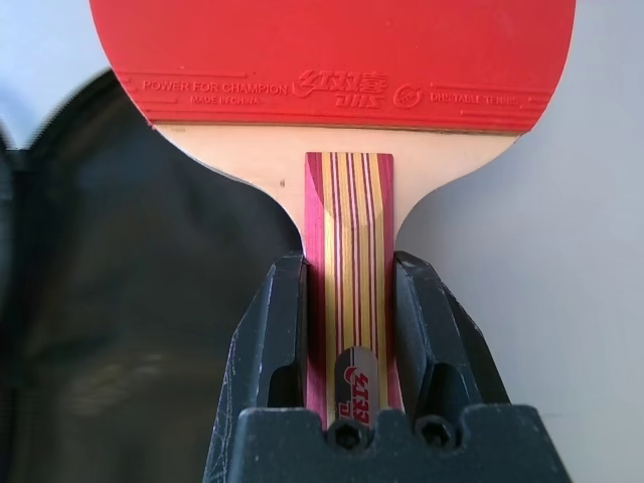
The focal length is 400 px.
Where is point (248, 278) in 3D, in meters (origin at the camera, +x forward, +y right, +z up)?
(0.168, -0.030, -0.015)

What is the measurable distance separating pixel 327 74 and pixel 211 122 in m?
0.035

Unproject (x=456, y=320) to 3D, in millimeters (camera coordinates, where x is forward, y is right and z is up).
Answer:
(87, 30, -17)

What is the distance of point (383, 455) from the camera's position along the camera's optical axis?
2.23 inches

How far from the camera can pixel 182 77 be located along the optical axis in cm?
10.9

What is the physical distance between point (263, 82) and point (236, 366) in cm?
7.7

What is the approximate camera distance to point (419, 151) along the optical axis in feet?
0.379

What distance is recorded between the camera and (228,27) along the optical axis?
10.7 cm

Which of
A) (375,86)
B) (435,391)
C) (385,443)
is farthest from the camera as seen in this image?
(375,86)

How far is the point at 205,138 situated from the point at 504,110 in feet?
0.285

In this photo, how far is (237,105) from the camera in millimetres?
111

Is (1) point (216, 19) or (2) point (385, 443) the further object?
(1) point (216, 19)

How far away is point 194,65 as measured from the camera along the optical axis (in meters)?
0.109

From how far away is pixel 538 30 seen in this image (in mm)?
112

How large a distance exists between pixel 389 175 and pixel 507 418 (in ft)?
0.226

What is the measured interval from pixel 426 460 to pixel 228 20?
0.368ft

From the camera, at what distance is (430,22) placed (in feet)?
0.358

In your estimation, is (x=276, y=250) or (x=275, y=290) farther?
(x=276, y=250)

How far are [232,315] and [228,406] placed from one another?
96 millimetres

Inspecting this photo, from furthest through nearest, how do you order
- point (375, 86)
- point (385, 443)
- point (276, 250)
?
point (276, 250), point (375, 86), point (385, 443)

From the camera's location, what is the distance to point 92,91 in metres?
0.203

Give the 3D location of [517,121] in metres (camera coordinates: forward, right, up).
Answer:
(0.116, 0.059, 0.036)

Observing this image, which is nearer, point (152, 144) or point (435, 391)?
point (435, 391)
